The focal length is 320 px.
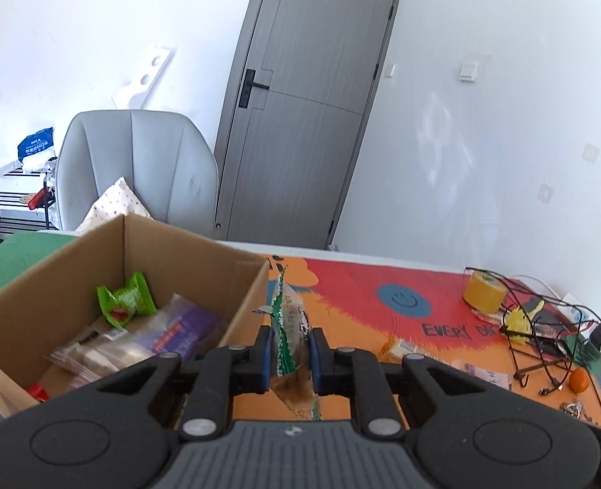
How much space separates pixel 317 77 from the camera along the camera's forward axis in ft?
5.52

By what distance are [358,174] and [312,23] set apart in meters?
0.98

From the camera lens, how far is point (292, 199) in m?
2.01

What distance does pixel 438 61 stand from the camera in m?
1.21

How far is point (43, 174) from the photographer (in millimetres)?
1161

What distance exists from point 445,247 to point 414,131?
2.007 feet

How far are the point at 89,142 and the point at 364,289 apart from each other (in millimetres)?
724

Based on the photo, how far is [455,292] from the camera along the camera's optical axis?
1.791 ft

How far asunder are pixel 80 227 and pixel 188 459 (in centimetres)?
74.4

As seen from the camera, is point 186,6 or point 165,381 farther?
point 186,6

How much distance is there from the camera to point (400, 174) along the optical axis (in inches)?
58.49

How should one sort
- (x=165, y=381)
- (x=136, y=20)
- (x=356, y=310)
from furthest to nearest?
1. (x=136, y=20)
2. (x=356, y=310)
3. (x=165, y=381)

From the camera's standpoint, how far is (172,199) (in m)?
0.85

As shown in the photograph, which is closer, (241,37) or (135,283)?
(135,283)

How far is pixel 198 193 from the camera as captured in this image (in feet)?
2.81

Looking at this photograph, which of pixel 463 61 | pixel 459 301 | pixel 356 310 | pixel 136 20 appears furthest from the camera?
pixel 136 20

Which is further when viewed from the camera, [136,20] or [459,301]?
[136,20]

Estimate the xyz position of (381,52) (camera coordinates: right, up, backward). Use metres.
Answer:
(0.516, 1.209, -1.677)

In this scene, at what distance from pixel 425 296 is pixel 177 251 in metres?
0.40

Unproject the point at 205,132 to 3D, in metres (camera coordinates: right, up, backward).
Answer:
(-0.541, 0.652, -1.683)

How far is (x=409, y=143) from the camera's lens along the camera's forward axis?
56.29 inches

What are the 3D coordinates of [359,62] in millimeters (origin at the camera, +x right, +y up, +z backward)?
(369, 1118, -1690)

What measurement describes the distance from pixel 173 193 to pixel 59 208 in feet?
1.13
